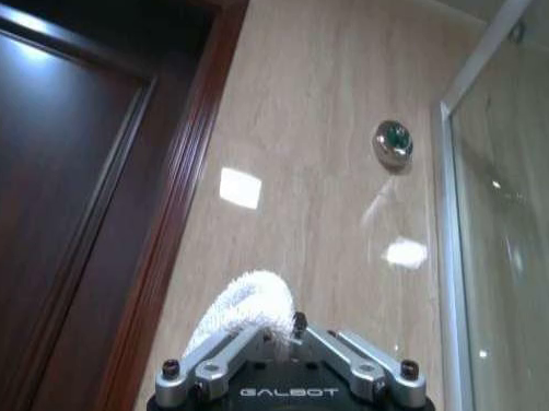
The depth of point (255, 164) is 72.7 cm.
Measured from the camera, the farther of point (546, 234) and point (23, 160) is point (23, 160).
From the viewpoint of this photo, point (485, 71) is 76.6 cm away.
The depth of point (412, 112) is 89.0 cm.
